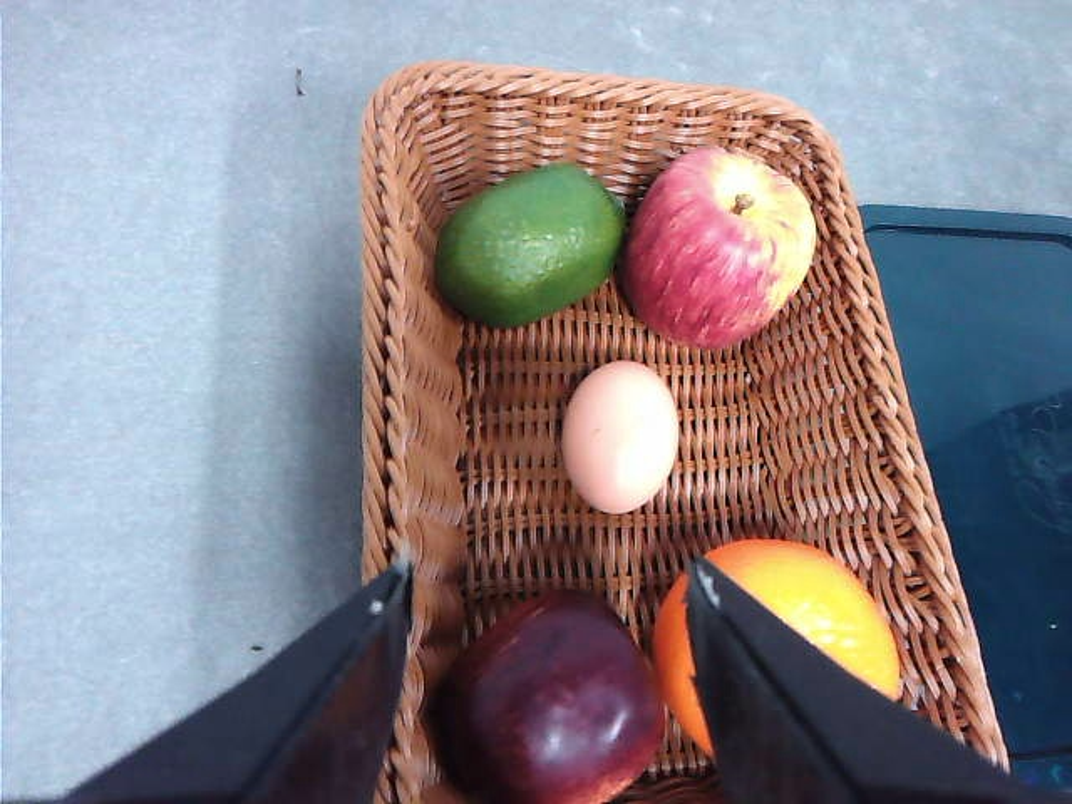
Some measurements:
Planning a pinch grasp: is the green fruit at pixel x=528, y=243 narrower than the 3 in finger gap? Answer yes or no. Yes.
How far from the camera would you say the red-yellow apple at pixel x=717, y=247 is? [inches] 10.8 in.
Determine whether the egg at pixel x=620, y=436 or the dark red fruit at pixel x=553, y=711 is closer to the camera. The dark red fruit.
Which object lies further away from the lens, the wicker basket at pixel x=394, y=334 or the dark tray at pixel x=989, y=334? The dark tray.
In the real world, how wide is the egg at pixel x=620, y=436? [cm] 4.4 cm.
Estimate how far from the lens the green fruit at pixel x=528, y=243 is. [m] 0.278 m.
